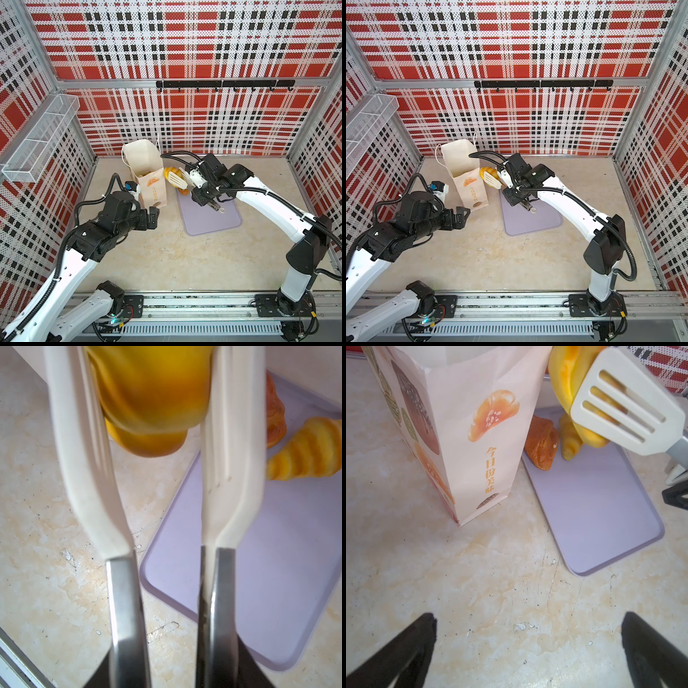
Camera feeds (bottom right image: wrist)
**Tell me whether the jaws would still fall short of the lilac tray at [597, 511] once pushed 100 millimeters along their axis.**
yes

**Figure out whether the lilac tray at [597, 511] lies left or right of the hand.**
right

